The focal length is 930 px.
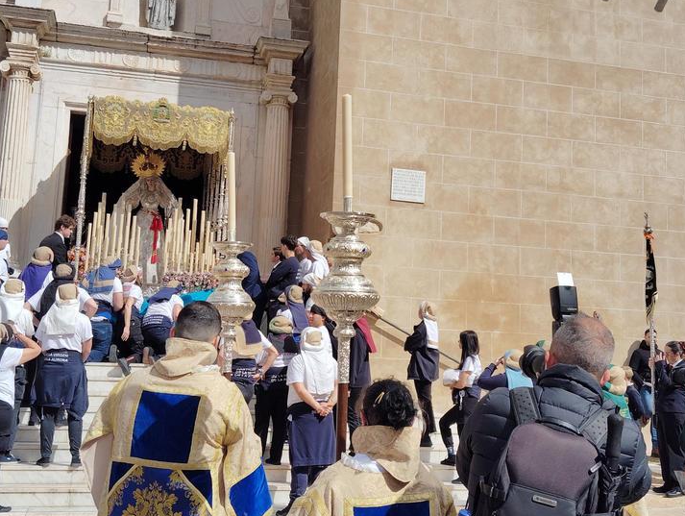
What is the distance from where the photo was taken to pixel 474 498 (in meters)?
2.99

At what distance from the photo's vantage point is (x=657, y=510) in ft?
30.3

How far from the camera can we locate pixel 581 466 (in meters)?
2.83

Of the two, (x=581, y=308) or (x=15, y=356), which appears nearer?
(x=15, y=356)

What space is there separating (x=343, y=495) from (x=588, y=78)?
42.6ft

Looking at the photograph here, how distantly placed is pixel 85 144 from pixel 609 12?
8.87m

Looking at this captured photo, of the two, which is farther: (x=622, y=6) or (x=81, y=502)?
(x=622, y=6)

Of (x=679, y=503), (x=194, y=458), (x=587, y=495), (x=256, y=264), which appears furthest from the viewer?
(x=256, y=264)

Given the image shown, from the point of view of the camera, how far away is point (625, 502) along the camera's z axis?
3.00 metres

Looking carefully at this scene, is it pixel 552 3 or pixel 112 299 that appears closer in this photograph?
pixel 112 299

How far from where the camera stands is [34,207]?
14888mm

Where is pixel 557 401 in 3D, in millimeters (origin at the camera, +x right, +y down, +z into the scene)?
(695, 462, 2993)

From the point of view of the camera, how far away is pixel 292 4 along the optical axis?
16652mm

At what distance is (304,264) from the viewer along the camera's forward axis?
11.7 metres

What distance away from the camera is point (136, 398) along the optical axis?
4.39m

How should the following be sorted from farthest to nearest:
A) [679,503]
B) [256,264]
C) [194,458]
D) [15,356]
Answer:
[256,264]
[679,503]
[15,356]
[194,458]

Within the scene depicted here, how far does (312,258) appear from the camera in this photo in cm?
1175

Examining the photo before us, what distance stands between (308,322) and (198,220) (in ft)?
21.1

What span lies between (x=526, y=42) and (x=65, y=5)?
25.4 feet

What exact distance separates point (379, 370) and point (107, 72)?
22.1ft

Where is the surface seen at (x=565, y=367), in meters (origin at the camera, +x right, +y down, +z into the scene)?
(0.74, 0.37, 3.09)

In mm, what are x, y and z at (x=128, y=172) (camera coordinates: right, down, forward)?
(-3741, -1503, 16427)

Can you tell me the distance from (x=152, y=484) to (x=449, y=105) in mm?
11002
